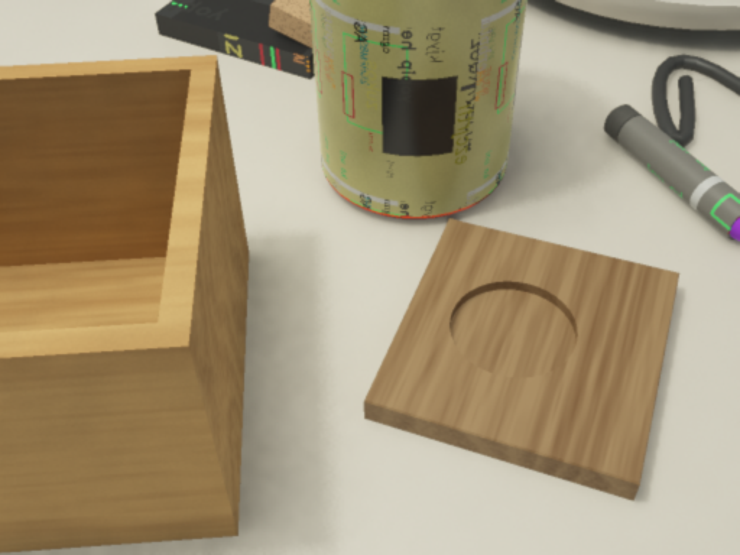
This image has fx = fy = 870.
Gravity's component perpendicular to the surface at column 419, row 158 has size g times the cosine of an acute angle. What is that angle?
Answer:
approx. 90 deg
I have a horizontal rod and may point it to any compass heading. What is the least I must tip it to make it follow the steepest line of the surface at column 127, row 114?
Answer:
approx. 90 deg
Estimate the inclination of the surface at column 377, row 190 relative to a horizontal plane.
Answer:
approx. 90 deg
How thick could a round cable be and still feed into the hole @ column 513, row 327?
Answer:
approx. 4 centimetres
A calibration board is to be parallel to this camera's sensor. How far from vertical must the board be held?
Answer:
approx. 46 deg
